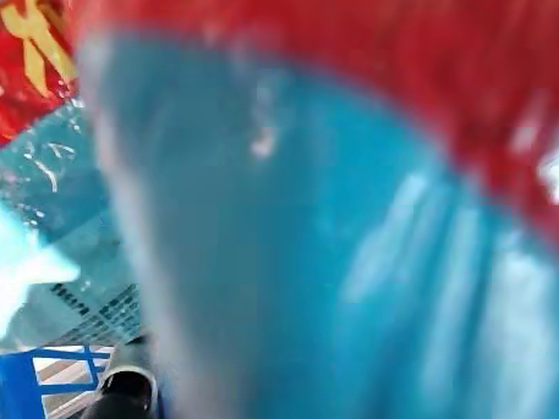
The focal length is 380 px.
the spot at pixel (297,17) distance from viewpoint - 150 mm.
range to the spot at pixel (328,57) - 158 mm.
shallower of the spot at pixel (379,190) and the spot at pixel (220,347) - The spot at pixel (220,347).
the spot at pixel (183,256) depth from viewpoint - 131 mm.
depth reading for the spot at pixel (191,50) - 129 mm.
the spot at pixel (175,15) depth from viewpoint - 124 mm.
